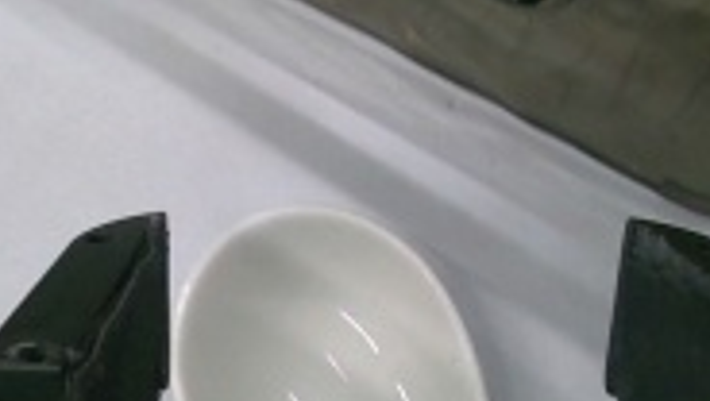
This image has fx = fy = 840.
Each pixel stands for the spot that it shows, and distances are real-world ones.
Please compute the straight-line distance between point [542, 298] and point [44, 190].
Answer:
Roughly 9.6 centimetres in a straight line.
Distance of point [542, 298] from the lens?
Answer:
The depth is 13.7 centimetres.
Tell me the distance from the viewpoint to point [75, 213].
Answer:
Estimated at 15.7 centimetres.
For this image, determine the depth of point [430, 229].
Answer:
Looks like 14.6 centimetres.
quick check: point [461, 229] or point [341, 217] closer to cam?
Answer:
Point [341, 217], by the look of it.
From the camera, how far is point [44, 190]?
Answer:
I'd say 16.1 centimetres.
